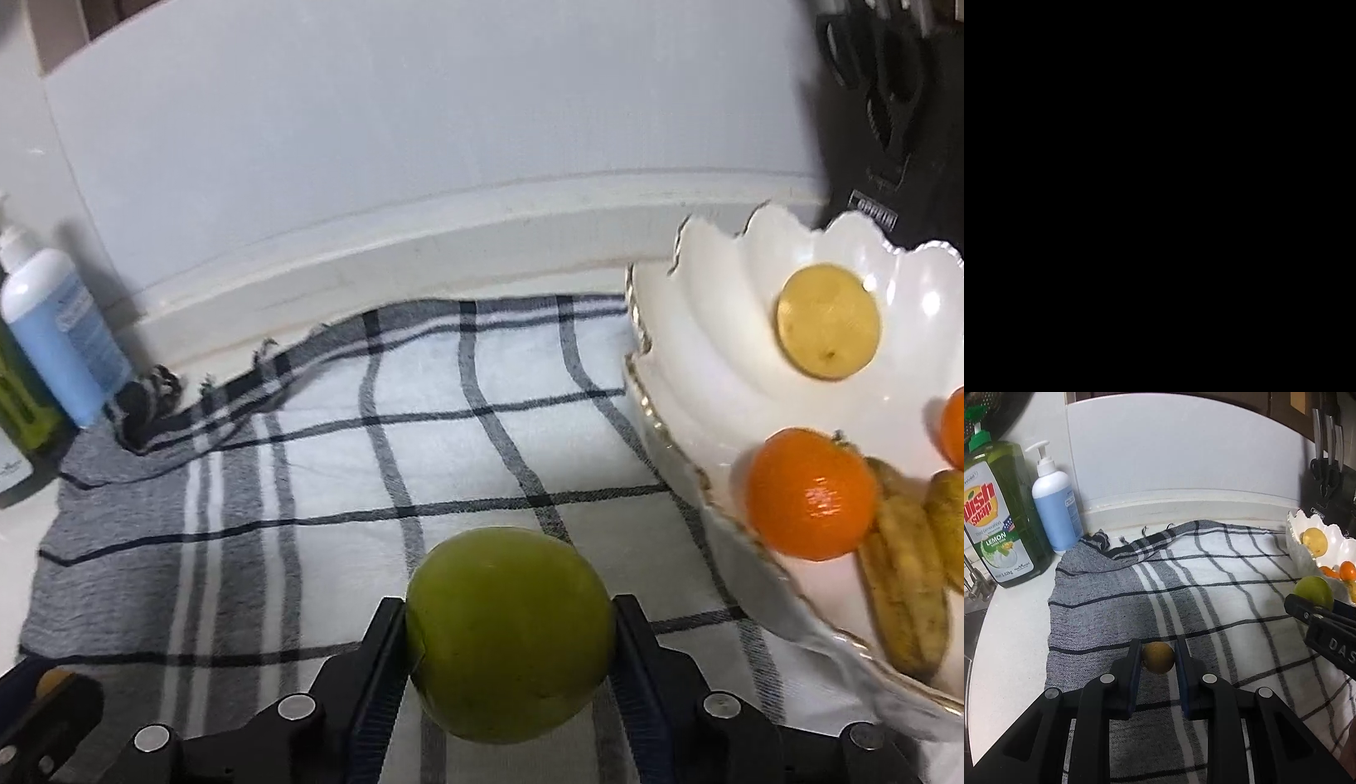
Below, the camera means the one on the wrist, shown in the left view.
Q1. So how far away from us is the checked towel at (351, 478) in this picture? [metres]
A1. about 0.222 metres

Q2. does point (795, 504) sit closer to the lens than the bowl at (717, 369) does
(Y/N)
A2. Y

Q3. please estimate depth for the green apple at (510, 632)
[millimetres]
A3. about 83 millimetres

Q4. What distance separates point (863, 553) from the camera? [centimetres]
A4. about 13.5 centimetres

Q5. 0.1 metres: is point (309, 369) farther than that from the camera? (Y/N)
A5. Y

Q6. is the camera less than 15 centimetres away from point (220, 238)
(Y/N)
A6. N

